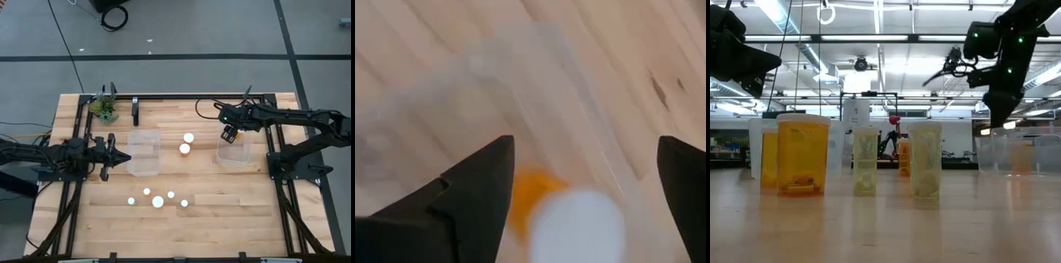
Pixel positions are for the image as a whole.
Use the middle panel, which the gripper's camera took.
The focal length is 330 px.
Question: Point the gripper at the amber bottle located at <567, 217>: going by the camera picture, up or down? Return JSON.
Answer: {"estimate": "down"}

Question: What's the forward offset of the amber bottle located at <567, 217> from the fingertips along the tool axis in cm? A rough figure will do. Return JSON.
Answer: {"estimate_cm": 2}

